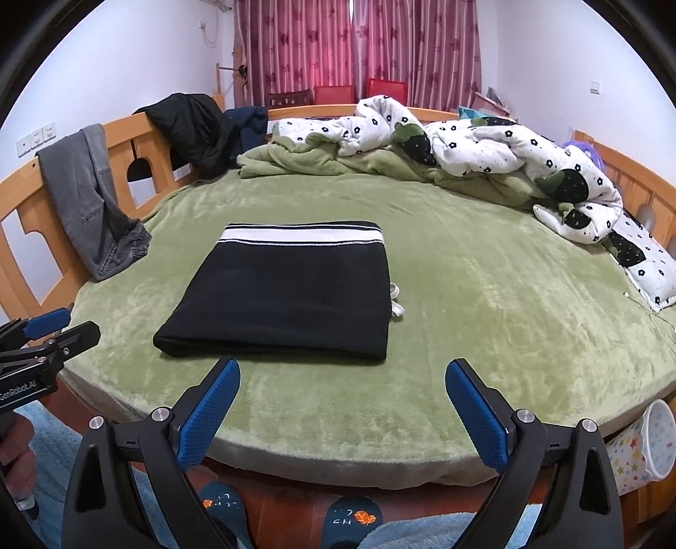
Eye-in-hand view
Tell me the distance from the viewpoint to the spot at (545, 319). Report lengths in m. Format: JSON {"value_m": 0.345}
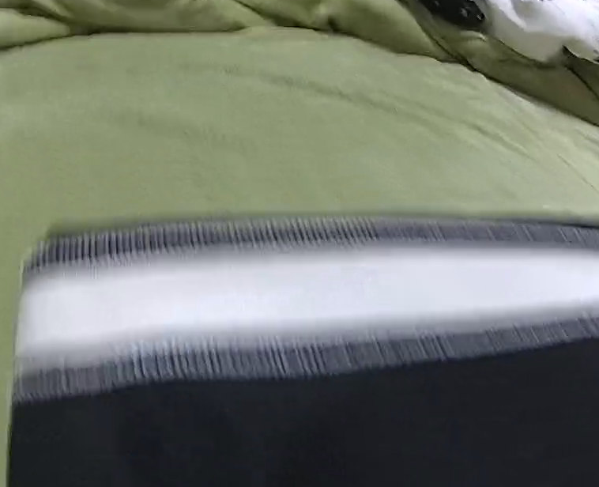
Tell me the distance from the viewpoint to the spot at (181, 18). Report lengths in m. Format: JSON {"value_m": 0.564}
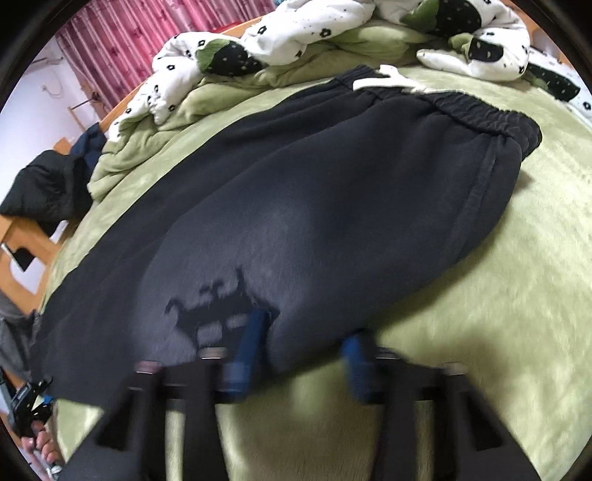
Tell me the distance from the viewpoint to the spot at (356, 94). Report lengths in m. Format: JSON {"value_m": 0.198}
